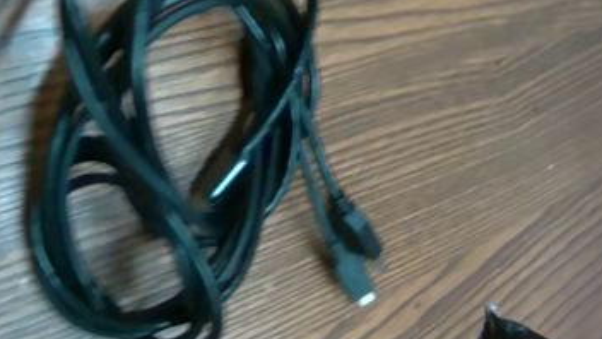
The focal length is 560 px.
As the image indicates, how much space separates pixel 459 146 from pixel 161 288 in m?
0.169

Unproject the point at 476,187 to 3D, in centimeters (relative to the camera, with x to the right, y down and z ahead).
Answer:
(8.9, 0.9, 30.5)

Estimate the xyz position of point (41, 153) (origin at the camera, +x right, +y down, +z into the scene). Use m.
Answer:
(-0.089, -0.005, 0.179)

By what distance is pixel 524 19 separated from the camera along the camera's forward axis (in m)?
0.322

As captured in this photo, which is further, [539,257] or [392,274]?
[539,257]

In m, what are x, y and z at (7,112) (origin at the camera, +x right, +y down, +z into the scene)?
(-0.098, -0.019, 0.172)

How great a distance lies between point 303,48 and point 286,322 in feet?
0.381

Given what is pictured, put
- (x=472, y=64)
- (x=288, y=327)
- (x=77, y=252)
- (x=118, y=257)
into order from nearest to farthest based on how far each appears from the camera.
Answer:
(x=77, y=252) → (x=118, y=257) → (x=288, y=327) → (x=472, y=64)

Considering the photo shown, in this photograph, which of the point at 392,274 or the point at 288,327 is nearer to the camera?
the point at 288,327

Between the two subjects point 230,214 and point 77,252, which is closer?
point 77,252

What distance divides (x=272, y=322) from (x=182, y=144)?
85 mm

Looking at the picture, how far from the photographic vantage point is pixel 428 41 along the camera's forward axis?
281 millimetres

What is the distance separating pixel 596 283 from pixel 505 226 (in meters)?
0.095

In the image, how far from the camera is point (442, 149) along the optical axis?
0.290m

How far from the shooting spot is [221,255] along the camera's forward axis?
0.640 feet

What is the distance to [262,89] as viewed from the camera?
0.688 feet

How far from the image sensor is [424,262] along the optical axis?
28.6cm

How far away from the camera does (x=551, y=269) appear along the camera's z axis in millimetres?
345

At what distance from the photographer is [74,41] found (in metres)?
0.134

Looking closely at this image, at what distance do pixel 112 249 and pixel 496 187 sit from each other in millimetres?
210

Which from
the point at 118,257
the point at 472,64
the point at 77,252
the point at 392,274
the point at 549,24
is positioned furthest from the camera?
the point at 549,24

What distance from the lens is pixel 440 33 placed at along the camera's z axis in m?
0.286

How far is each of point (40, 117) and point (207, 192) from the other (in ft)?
0.215
